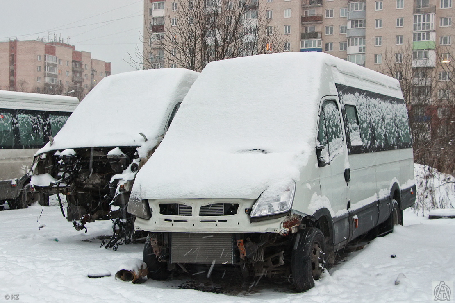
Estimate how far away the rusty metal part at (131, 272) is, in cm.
579.7
